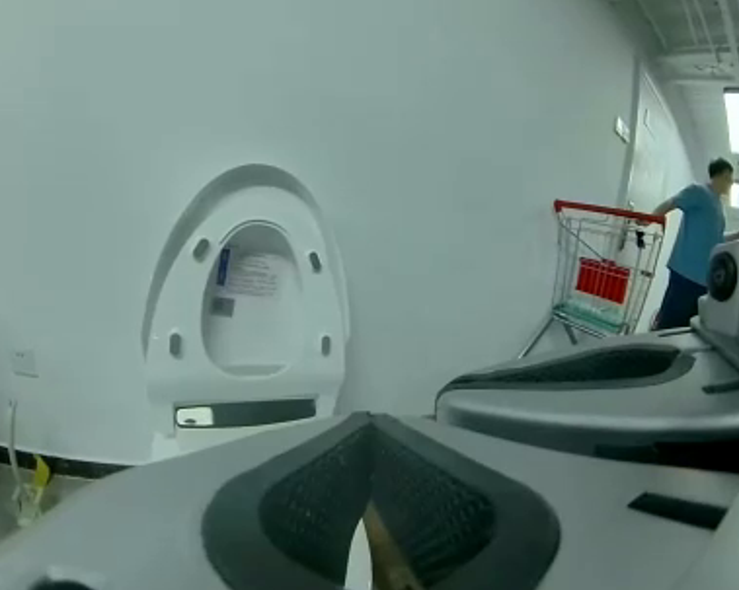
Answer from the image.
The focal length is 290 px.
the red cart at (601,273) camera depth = 43 inches
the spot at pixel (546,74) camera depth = 36 inches
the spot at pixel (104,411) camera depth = 25 inches
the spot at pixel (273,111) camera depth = 24 inches
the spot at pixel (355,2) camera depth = 23 inches
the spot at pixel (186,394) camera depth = 20 inches
